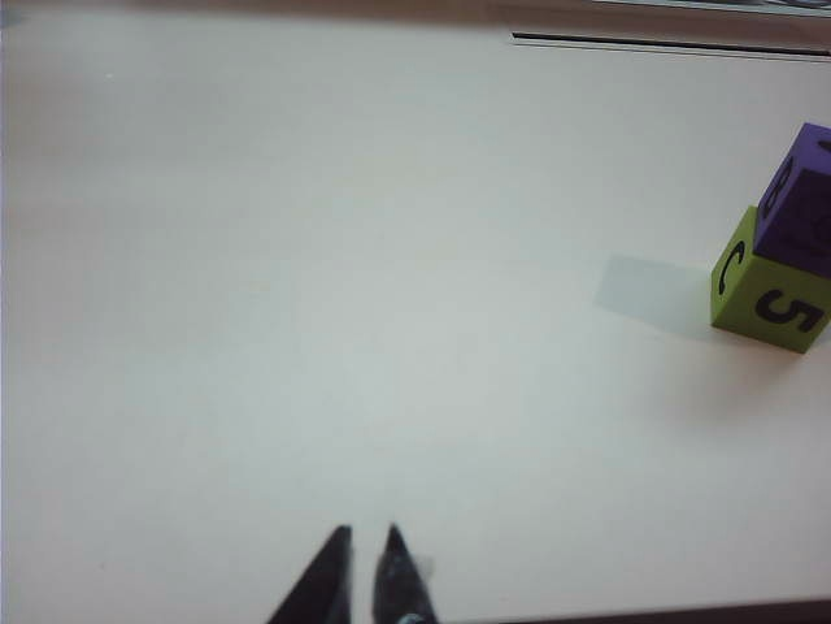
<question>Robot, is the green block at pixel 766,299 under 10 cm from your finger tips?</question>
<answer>no</answer>
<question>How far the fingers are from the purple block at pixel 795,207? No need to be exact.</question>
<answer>Roughly 27 cm.</answer>
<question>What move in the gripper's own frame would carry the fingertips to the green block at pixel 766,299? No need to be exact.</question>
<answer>18 cm to the right, 6 cm down and 21 cm forward.</answer>
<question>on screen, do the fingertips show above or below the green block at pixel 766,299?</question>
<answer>Below.</answer>
